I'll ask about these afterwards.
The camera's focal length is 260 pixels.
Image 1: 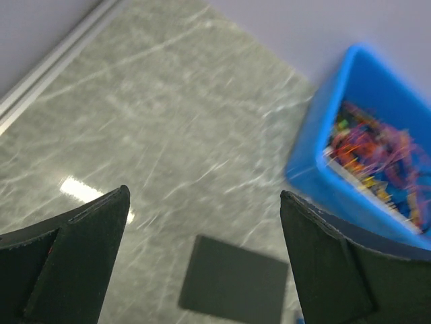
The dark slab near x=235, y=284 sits 279 millimetres from the gripper's fingertips.
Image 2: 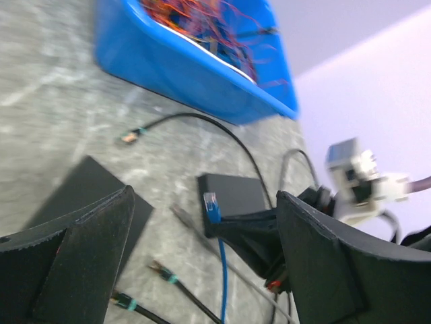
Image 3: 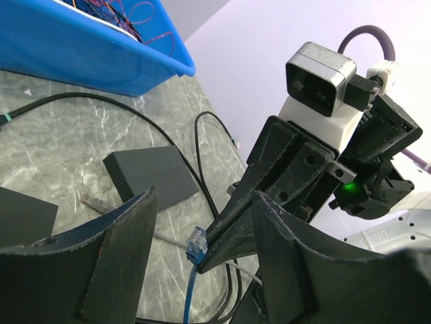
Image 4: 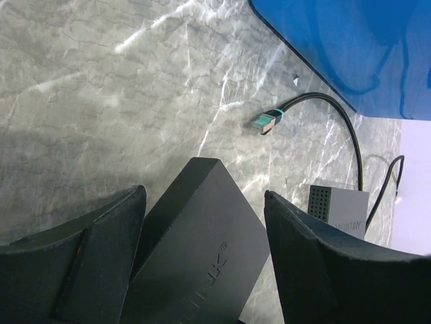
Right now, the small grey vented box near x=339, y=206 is 233 millimetres from the gripper tips.
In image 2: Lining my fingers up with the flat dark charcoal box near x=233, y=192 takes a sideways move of 35 millimetres to the right.
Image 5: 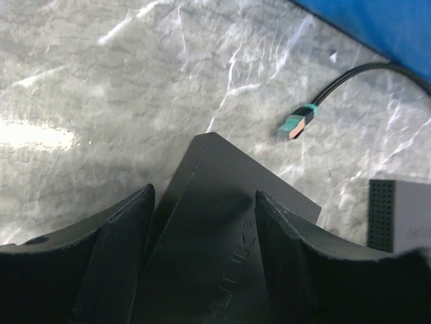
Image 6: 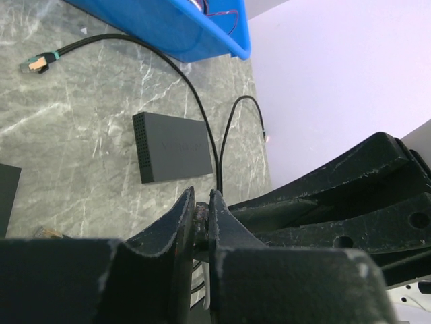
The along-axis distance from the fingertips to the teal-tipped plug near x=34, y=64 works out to 157 millimetres.
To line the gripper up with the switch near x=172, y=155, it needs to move 62 millimetres to the left.
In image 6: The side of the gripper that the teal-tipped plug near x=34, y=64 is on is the left.
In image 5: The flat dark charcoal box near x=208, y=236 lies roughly 23 millimetres from the fingertips.
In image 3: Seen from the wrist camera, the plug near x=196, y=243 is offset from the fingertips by 5 millimetres to the left.
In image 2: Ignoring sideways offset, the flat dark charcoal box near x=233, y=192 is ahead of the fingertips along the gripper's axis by 166 millimetres.
